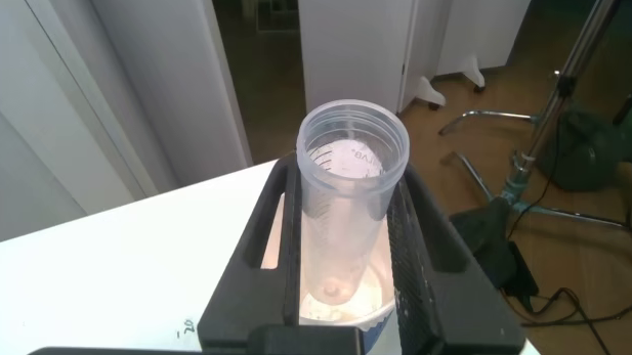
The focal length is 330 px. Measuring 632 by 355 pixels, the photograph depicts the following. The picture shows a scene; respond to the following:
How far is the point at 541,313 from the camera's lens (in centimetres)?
89.0

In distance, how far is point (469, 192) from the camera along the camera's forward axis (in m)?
1.176

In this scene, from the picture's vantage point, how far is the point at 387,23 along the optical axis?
3.795 feet

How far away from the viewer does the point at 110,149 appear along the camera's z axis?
27.89 inches

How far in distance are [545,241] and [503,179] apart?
0.873 ft

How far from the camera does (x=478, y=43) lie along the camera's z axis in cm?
159.5

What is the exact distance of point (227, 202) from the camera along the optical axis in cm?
28.2

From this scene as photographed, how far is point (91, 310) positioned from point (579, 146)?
4.330ft

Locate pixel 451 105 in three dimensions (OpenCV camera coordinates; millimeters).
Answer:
(623, -330, 1532)

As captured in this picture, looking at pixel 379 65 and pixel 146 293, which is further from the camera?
pixel 379 65

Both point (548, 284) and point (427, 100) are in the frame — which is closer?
point (548, 284)

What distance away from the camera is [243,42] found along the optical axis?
2.163m

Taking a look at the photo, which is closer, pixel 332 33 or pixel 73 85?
pixel 73 85

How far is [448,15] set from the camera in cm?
146.4

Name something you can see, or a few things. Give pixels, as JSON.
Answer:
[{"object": "clear empty tube", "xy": [351, 197]}]

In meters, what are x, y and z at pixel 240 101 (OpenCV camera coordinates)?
(-0.390, -0.390, 1.715)

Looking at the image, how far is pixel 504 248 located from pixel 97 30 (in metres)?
1.107

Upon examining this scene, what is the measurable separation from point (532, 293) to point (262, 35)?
2062 millimetres
